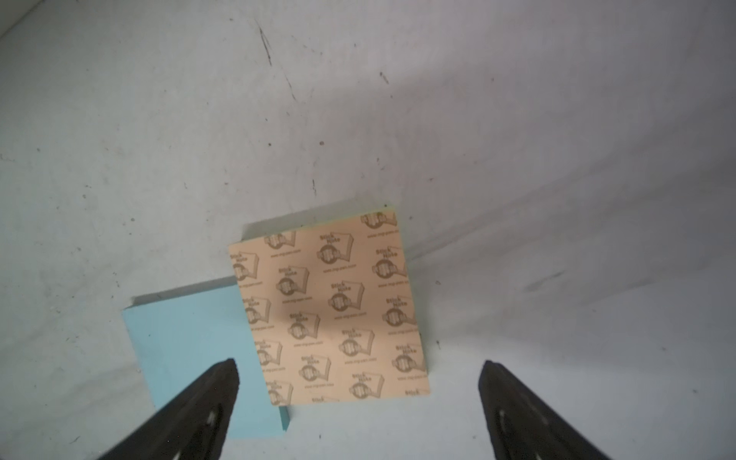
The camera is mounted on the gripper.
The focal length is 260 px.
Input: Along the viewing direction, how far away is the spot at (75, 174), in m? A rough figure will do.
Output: 0.13
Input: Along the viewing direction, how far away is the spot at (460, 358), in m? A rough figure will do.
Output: 0.11
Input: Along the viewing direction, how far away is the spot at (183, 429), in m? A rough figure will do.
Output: 0.07
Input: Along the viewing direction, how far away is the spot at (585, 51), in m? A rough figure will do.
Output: 0.09
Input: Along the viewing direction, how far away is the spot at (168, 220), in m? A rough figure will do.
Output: 0.13
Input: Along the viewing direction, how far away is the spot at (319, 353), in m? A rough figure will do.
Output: 0.11
